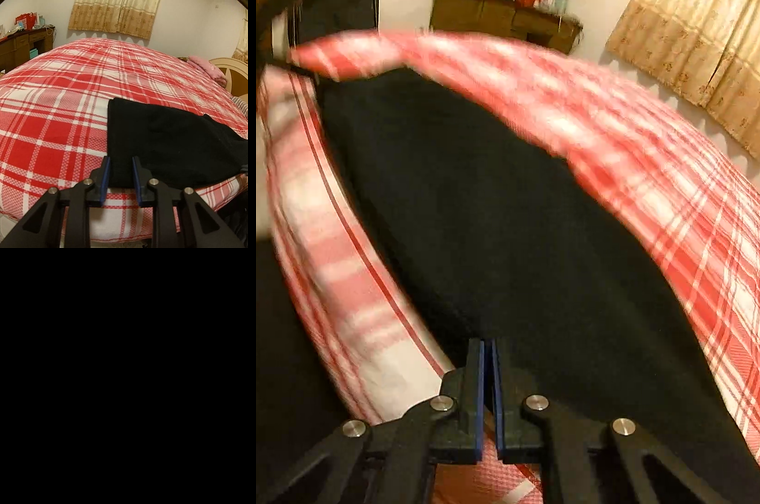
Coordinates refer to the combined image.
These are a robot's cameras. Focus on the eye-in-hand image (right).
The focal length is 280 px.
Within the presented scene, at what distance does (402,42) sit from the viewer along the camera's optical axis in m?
0.409

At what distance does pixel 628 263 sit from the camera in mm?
186

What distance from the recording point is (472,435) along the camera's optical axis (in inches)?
2.43

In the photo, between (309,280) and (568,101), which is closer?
(309,280)

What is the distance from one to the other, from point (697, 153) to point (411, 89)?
29.75 inches

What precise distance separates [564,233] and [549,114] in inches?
10.02

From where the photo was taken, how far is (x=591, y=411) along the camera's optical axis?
12.4 centimetres

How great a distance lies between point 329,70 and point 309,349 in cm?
37.0

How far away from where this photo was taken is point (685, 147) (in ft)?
1.957

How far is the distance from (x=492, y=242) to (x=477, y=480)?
5.19 inches

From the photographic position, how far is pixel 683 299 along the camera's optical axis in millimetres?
210

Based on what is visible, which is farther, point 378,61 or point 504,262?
point 378,61

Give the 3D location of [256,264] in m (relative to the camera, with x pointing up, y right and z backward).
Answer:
(-0.006, -0.204, -0.163)

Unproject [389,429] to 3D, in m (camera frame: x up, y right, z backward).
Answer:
(-0.048, -0.031, -0.061)

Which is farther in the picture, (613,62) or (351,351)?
(613,62)

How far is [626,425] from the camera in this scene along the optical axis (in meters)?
0.062

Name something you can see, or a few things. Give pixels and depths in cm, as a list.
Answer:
- pants (480,212): 17.9 cm

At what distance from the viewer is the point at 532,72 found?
1.649 feet
